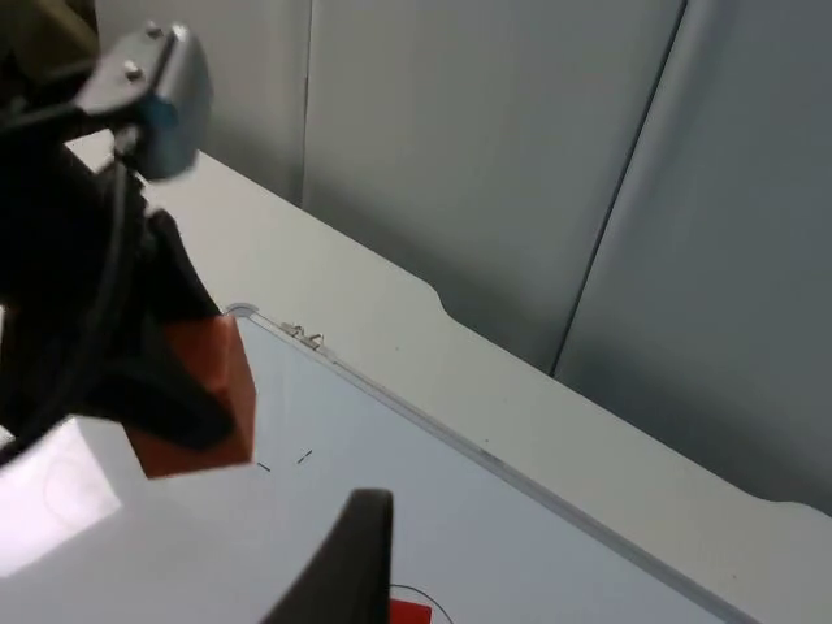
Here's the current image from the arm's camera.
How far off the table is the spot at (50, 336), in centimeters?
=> 30.6
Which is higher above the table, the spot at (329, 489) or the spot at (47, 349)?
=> spot at (47, 349)
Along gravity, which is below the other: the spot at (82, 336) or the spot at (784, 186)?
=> spot at (784, 186)
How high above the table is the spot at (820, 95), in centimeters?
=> 31.8
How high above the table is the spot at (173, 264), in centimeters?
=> 28.5
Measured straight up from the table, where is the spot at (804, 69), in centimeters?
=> 33.1
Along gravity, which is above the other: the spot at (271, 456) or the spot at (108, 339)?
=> spot at (108, 339)
